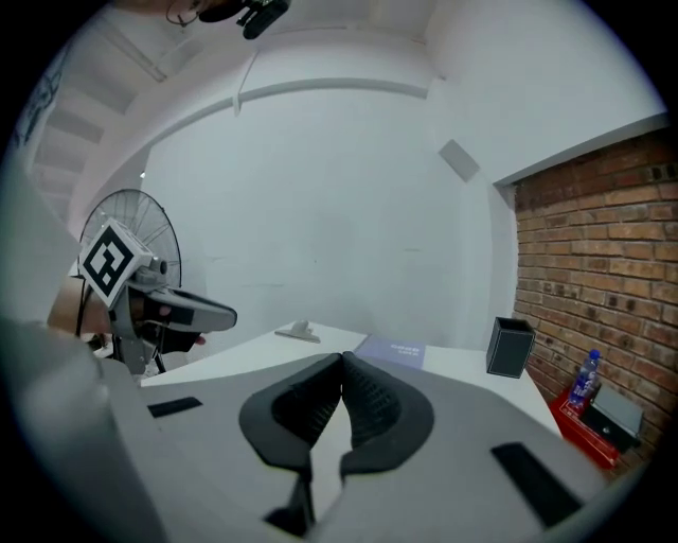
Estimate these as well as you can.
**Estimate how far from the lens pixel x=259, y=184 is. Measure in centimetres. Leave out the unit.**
81.7

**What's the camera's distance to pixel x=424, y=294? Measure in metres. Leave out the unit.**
0.853

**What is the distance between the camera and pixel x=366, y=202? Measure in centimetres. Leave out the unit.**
82.2

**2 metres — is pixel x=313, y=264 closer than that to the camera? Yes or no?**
yes

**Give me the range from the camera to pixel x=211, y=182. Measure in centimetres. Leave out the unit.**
81.5

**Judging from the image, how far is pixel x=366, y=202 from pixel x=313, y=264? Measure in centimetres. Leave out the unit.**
44.4

